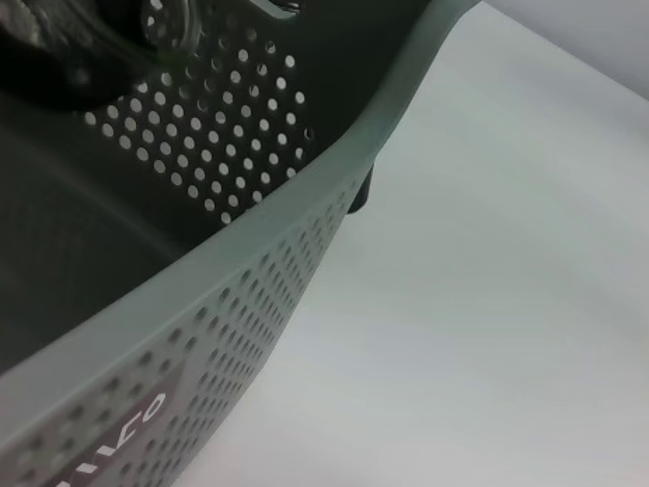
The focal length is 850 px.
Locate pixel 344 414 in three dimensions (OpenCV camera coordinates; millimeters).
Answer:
(9, 75, 373)

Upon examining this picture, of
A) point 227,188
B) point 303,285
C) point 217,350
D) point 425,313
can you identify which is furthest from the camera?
point 425,313

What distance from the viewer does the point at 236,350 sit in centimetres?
26.2

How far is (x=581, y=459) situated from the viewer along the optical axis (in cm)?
40.7

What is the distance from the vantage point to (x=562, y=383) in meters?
0.445

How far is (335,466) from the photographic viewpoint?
35.0cm

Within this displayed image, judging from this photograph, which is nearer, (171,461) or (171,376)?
(171,376)

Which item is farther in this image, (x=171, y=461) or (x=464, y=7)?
(x=171, y=461)

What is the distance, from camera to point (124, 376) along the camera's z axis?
0.582 ft

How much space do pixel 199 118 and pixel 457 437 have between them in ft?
0.601

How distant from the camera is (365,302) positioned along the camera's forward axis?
1.428 feet

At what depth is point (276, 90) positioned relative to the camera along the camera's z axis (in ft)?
1.138

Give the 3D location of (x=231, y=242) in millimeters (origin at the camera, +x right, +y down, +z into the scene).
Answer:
(-20, 0, 182)

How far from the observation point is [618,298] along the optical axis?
20.80 inches

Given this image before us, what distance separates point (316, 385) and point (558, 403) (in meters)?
0.135

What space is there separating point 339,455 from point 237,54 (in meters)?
0.171

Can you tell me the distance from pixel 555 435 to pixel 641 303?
0.523 ft

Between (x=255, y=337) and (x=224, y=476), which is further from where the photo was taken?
(x=224, y=476)

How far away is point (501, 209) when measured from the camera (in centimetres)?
55.7

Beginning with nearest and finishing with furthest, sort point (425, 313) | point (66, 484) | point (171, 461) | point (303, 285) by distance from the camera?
1. point (66, 484)
2. point (171, 461)
3. point (303, 285)
4. point (425, 313)

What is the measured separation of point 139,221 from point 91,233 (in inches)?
0.91

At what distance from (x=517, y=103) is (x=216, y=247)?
22.07 inches

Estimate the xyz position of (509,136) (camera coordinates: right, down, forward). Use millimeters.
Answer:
(140, -81, 643)
